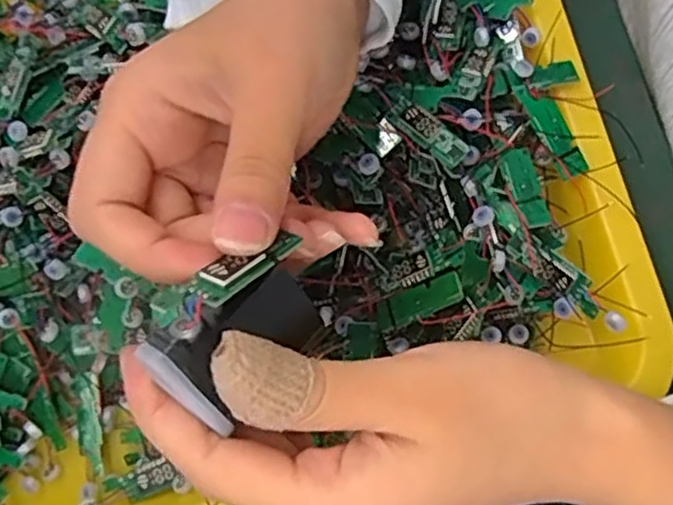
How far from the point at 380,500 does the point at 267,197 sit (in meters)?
0.081

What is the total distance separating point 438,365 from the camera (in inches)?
7.20

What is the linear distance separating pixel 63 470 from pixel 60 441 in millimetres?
13

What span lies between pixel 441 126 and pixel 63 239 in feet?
0.543

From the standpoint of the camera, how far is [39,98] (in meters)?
0.320

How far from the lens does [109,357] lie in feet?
0.969

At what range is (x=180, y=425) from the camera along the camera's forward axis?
182 mm

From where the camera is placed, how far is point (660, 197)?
306 mm

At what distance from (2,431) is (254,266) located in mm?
175

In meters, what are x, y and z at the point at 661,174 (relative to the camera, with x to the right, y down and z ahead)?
(0.145, -0.035, 0.307)

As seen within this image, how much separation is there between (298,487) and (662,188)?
0.221 metres

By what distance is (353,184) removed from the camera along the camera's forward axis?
28.4cm

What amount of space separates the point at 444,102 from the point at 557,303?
91mm

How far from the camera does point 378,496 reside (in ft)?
0.554

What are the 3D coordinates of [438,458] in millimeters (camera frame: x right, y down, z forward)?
(25, 50, 171)

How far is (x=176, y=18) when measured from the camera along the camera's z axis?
0.943 feet

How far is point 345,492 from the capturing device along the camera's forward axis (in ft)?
0.559

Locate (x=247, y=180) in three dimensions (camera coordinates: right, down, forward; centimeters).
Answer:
(-2.2, -1.8, 18.7)

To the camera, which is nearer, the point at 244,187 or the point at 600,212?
the point at 244,187
